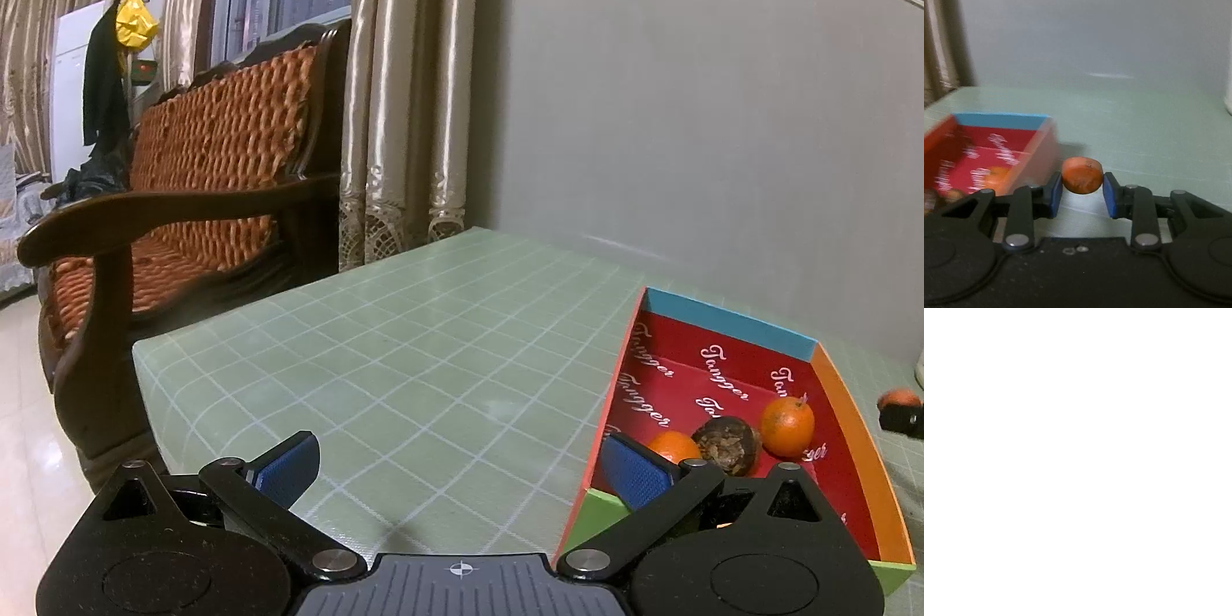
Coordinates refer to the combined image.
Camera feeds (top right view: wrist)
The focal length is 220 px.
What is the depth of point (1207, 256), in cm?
4.4
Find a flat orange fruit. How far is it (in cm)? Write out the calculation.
Location: (1081, 175)
Edges: (1082, 156), (1082, 194)
Apparent span = 194 - 156 = 38 px
Real span ≈ 2.4 cm
Distance from the camera = focal length · real span / apparent span = 220 · 2.4 / 38 = 13.9 cm
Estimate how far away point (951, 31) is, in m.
0.597
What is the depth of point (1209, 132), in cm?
28.8
